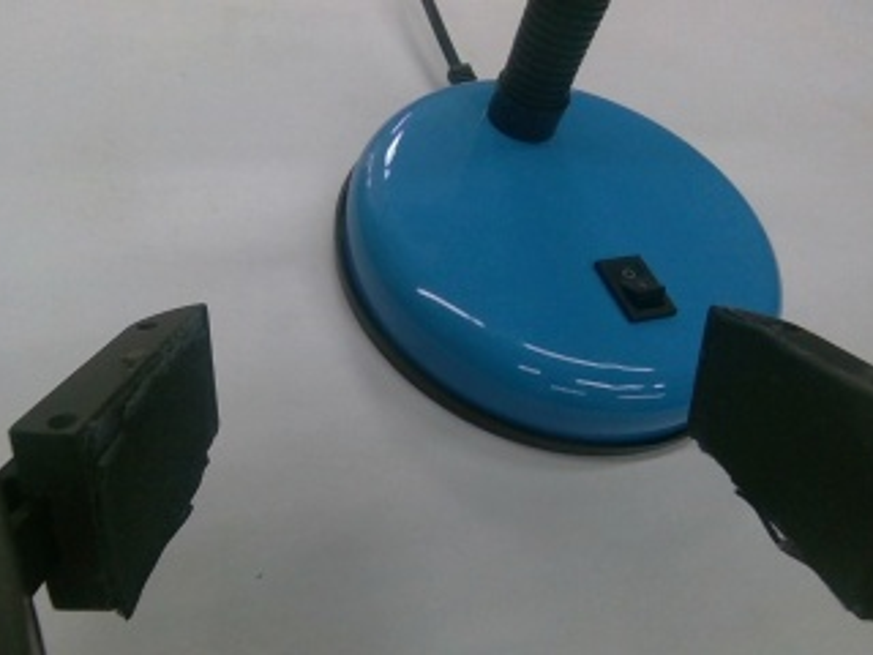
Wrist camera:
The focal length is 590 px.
Operator: How long is it, the black rocker switch? Use mm.
Robot: About 21 mm
Operator: What's the depth of the black rocker switch in this frame? Use mm.
Robot: About 161 mm
